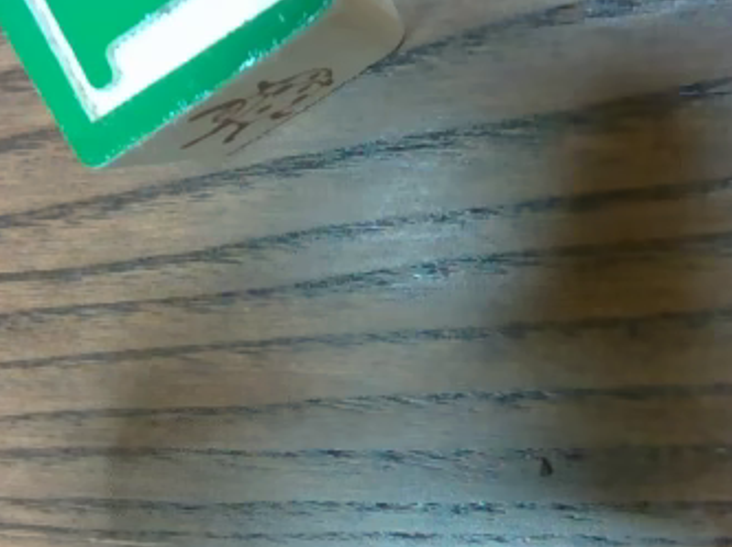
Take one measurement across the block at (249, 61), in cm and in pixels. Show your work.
True span ≈ 3.8 cm
Edges: (23, 61), (372, 61)
Span in the image = 372 - 23 = 349 px
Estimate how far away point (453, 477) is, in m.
0.102
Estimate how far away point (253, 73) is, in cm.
6.4
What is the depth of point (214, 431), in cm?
11.0
